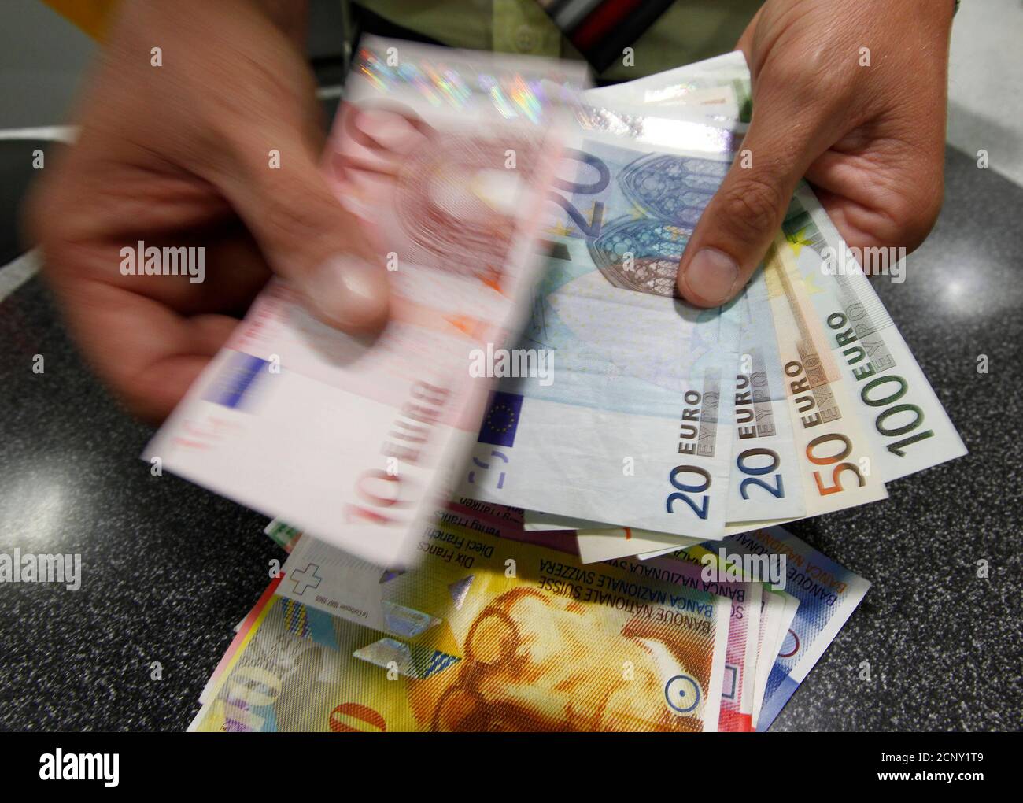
Camera-to-10 euro banknote @ <444, 283> range, in millimetres? No need to be exact.
~183 millimetres.

How far is the point at <178, 616> from where the picture was taken, in millimetres? No need to be exact.
~191 millimetres.

ok so the point at <389, 525> and the 20 euro banknote @ <619, 344>, which one is further away from the camera in this shot
The 20 euro banknote @ <619, 344>.

Which object has the greater depth, the point at <393, 464> or the point at <735, 584>?
The point at <735, 584>.

Please give distance of the 20 euro banknote @ <619, 344> from the 10 euro banknote @ <444, 283>. [millimetres] No need to be exact.
~52 millimetres.

